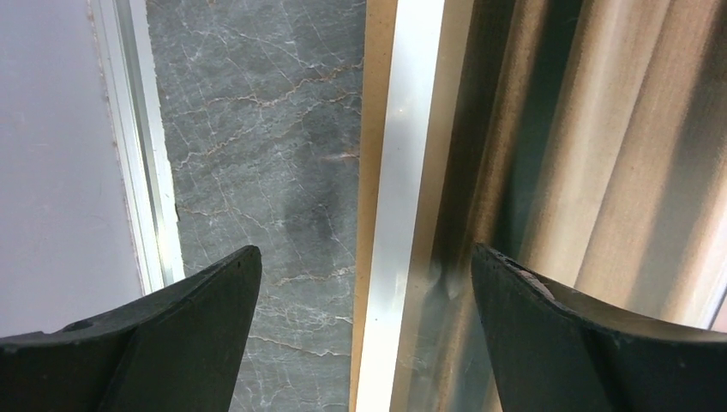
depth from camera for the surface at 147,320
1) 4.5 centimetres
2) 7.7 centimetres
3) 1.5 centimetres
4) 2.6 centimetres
2)
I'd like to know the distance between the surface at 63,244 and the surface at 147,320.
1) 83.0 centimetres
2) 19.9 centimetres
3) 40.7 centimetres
2)
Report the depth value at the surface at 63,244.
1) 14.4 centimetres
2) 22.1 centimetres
2)
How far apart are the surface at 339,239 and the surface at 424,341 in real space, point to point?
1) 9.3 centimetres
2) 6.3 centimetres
2)
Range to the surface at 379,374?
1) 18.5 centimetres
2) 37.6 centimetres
1)
